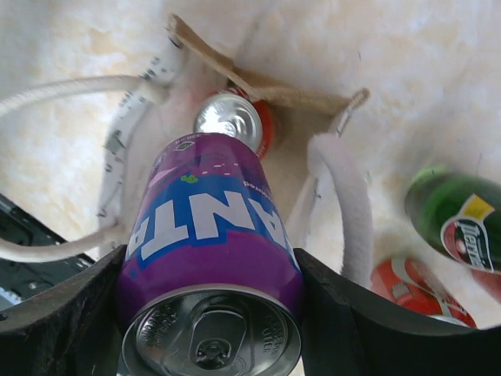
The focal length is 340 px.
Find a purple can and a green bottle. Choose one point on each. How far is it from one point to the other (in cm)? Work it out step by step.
Purple can: at (209, 291), depth ≈ 8.8 cm
Green bottle: at (452, 207), depth ≈ 24.5 cm
Offset across the image ≈ 17.1 cm
Depth offset = 24.5 - 8.8 = 15.7 cm
Straight-line distance = √(offset across the image² + depth offset²) = √(17.1² + 15.7²) = 23.2 cm
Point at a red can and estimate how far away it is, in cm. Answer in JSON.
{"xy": [404, 281], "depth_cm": 29.5}
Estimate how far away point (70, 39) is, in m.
0.39
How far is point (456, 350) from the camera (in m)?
0.05
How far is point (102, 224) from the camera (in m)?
0.25
